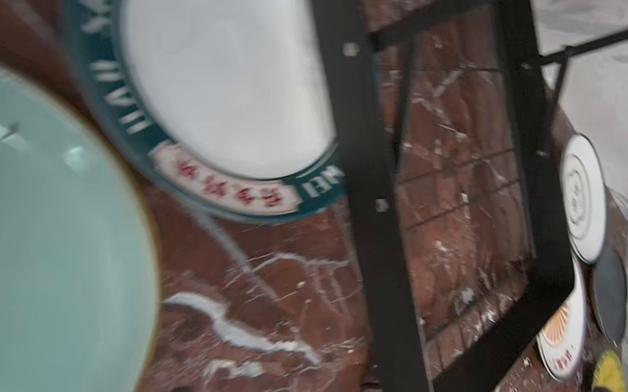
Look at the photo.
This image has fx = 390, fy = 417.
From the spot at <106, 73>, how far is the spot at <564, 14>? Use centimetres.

Around 58.1 cm.

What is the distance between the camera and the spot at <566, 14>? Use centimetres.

Depth: 50.1 cm.

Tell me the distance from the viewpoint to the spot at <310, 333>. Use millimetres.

Approximately 284 mm.

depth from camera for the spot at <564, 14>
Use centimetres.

50.3 cm, roughly.

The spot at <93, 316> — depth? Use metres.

I'd estimate 0.209 m.

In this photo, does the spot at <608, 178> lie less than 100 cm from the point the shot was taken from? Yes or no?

yes

